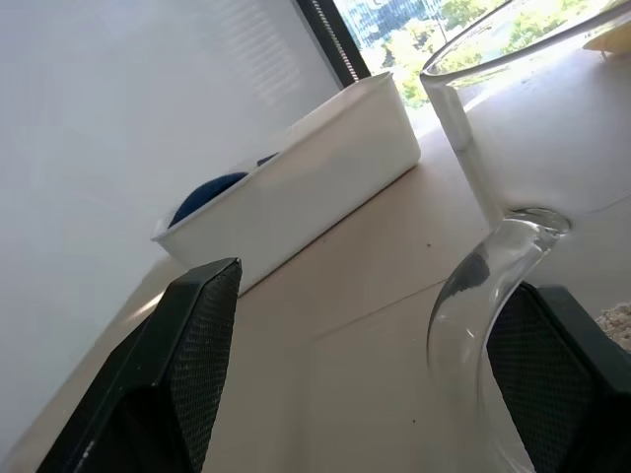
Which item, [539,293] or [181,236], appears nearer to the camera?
[539,293]

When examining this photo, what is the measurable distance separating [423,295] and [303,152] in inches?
6.82

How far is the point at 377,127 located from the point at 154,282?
1.169 feet

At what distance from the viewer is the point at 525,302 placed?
0.08 m

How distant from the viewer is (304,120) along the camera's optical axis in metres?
0.45

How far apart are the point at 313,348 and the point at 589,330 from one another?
0.18 m

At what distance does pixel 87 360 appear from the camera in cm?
42.1

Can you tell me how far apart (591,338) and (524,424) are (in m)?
0.03

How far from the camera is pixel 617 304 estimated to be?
13.8 cm

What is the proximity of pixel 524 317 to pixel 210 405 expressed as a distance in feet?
0.21

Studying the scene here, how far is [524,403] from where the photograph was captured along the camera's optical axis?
78 mm

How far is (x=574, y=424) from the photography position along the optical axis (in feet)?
0.21

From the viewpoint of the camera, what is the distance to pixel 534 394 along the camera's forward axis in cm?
7.4

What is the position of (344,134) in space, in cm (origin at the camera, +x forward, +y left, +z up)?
(34.9, -2.6, 9.3)

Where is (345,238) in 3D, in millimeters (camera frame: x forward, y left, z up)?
(345, -26, -1)

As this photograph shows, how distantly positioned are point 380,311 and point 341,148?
0.17 metres

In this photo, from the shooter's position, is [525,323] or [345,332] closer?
[525,323]

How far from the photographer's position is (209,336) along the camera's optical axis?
7.6 centimetres

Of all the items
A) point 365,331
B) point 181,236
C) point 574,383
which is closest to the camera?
point 574,383

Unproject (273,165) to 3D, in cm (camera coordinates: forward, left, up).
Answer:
(32.9, 3.6, 6.2)

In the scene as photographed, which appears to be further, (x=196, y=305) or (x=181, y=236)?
(x=181, y=236)

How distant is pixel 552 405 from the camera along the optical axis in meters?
0.07

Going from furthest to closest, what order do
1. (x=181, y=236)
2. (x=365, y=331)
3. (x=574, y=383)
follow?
(x=181, y=236), (x=365, y=331), (x=574, y=383)
